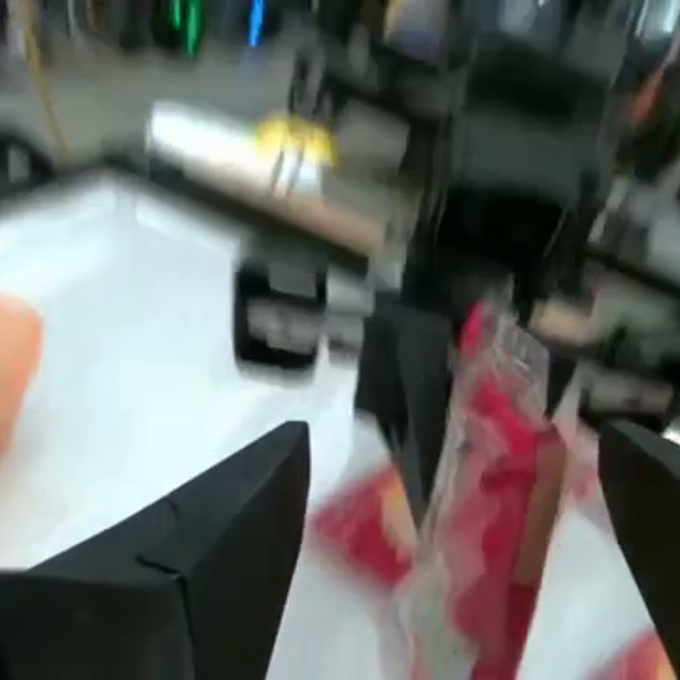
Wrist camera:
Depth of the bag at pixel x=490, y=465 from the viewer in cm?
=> The bag at pixel x=490, y=465 lies at roughly 10.9 cm from the camera.
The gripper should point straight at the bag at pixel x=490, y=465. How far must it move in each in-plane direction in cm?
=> In the wrist camera view, aligning the jaws with the bag at pixel x=490, y=465 takes a move of 0.7 cm to the right and 0.2 cm down.
